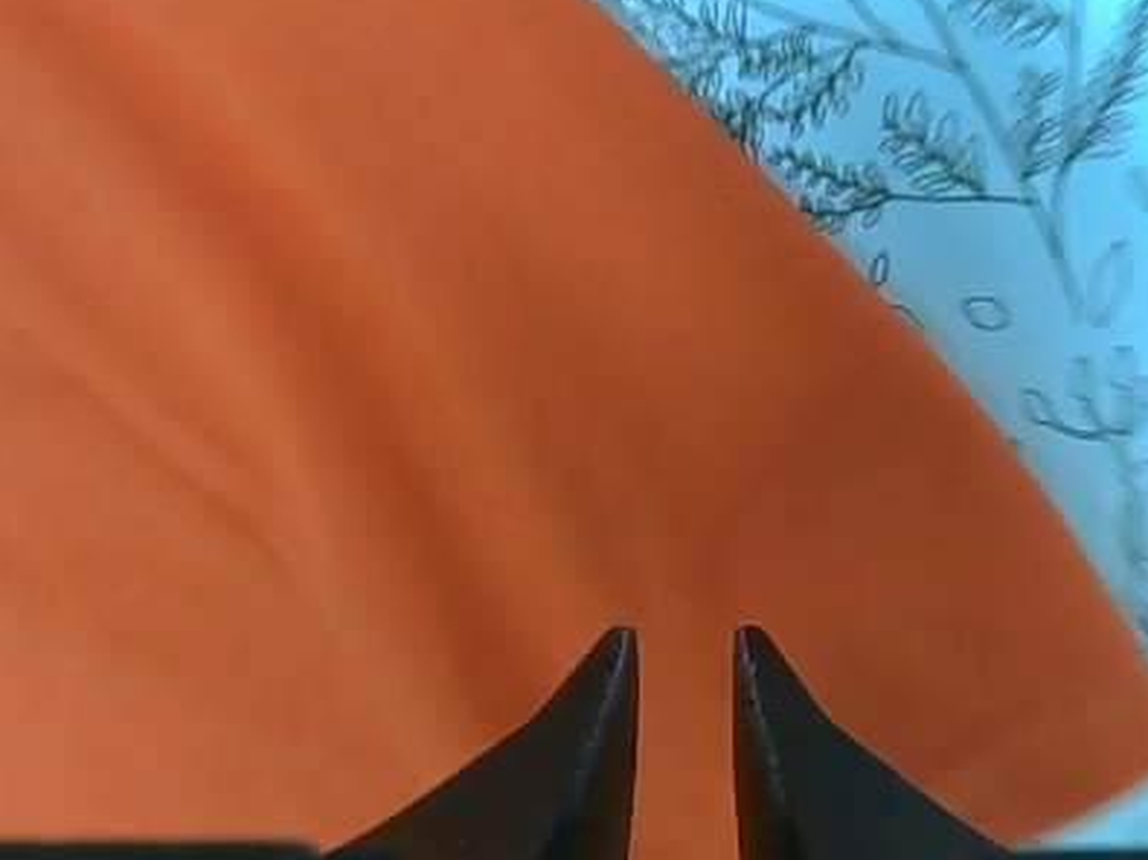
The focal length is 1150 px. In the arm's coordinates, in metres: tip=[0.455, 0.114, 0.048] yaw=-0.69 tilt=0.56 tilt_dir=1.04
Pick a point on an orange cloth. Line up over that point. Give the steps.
Orange cloth: at (289, 332)
Spot straight below the gripper: (703, 569)
Gap right in the image ≈ -0.062 m
Gap up in the image ≈ 0.036 m
Image right, in the arm's axes = (cos(yaw), sin(yaw)) = (cos(-0.69), sin(-0.69)) = (0.771, -0.637)
Image up, in the arm's axes = (-sin(yaw), cos(yaw)) = (0.637, 0.771)
Move = gap right · image right + gap up · image up = -0.062 · (0.771, -0.637) + 0.036 · (0.637, 0.771) = (-0.025, 0.067) m
Goal = tip + move = (0.455, 0.114) + (-0.025, 0.067) = (0.430, 0.181) m
Distance to move = √((-0.025)² + 0.067²) = 0.072 m
Lined up before moving (within 0.02 m)? 0.072 ≥ 0.02, so no
